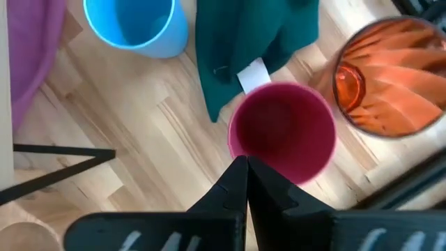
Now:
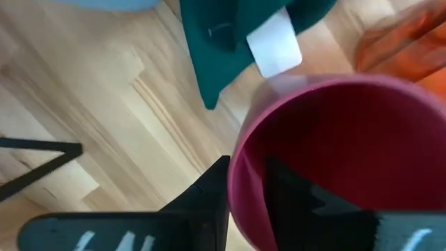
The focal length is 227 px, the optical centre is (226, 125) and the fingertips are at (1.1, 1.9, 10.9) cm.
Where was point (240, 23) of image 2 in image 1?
[233, 64]
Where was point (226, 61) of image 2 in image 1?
[224, 89]
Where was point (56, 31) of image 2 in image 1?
[110, 71]
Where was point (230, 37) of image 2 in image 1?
[227, 75]
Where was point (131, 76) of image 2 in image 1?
[158, 100]
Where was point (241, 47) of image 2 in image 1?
[234, 80]
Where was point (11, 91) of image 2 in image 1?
[68, 110]
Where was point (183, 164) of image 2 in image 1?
[191, 166]
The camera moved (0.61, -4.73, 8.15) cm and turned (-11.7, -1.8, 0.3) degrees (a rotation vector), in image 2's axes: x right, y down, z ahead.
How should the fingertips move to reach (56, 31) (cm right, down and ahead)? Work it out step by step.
Match in image 1: (110, 71)
Lens distortion: small
With the camera's turn undone = (110, 71) rotated by (11.7, 1.8, -0.3) degrees = (110, 21)
Shift in x = 110 − 56 = 54 px
Pixels from centre = 110 − 226 = -116 px
Depth = (focal length × move right − pixels from centre × move ahead) ÷ shift = (227 × 0.61 − (-116) × 8.15) ÷ 54 = (138.47 − (-945.4)) ÷ 54 = 1083.87 ÷ 54 = 20.1 cm
Right of the camera ≈ -15.3 cm
Down from the camera ≈ -8.4 cm
Offset = (right, down, depth) − fingertips = (-15.3, -8.4, 20.1) − (1.1, 1.9, 10.9) = (-16.4, -10.3, 9.2) cm
Between the fingers? no
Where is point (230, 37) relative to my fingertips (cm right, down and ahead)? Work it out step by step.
Match in image 1: (227, 75)
Lens distortion: small, but the point shifts too little to triangulate reliably
Depth ≈ 17.0 cm
Right of the camera = (x − centre x) × depth ÷ focal length = (230 − 226) × 17.0 ÷ 227 = 0.3 cm
Down from the camera = (y − centre y) × depth ÷ focal length = (37 − 125) × 17.0 ÷ 227 = -6.6 cm
Offset = (right, down, depth) − fingertips = (0.3, -6.6, 17.0) − (1.1, 1.9, 10.9) = (-0.8, -8.5, 6.1) cm
Between the fingers? no
